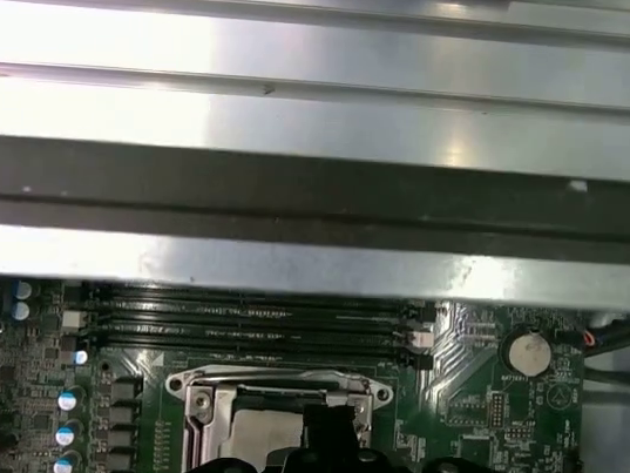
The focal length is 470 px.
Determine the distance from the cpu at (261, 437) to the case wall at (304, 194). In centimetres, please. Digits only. 16.6
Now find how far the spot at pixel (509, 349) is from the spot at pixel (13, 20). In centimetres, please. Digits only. 28.5
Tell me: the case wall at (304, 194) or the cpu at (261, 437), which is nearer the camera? case wall
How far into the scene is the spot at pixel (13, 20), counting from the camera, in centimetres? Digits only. 22.5
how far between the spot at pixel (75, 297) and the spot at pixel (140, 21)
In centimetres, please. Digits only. 14.0
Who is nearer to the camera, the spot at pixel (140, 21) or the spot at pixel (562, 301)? spot at pixel (562, 301)
